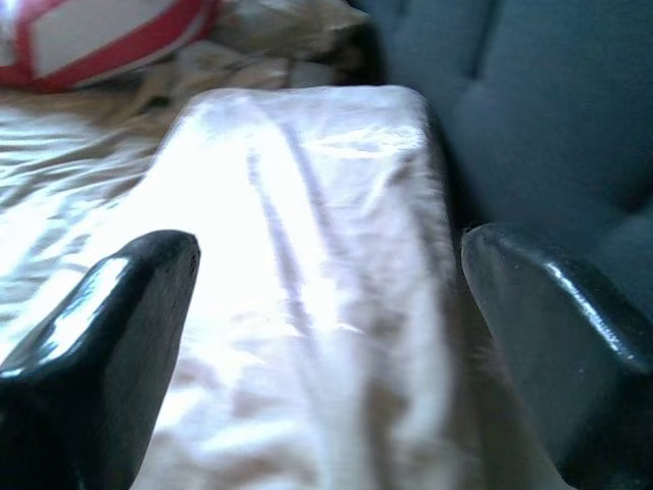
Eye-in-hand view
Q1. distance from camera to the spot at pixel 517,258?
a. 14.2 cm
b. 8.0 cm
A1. b

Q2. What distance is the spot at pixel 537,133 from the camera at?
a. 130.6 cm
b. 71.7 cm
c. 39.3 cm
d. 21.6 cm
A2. c

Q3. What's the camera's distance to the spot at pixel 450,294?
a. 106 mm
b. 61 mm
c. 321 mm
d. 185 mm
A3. c

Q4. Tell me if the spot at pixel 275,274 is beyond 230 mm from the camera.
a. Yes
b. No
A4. a

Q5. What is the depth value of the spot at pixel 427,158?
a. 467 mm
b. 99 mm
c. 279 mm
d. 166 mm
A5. a

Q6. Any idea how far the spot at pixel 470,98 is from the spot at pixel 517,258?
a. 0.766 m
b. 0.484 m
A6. b

